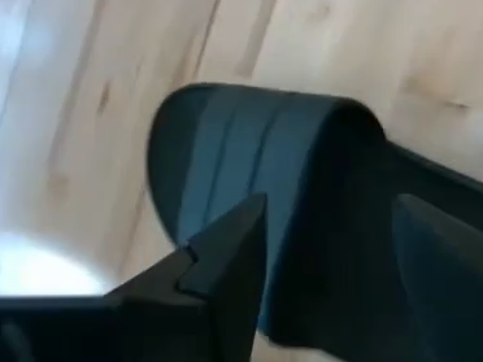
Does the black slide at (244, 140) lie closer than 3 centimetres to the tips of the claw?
Nope
